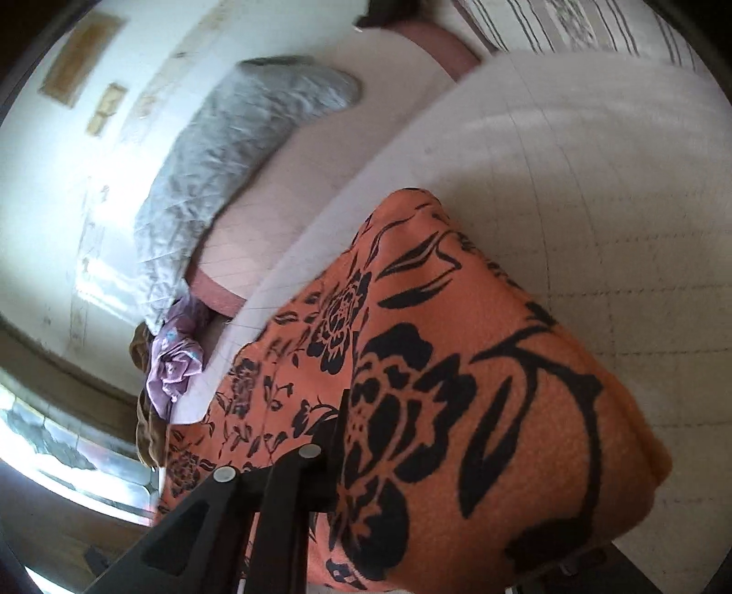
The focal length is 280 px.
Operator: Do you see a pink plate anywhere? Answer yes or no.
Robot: No.
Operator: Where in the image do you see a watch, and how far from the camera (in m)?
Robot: This photo doesn't show any watch.
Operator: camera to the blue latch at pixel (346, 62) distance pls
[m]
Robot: This photo doesn't show any blue latch.
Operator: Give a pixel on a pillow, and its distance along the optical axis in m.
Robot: (238, 151), 0.344 metres
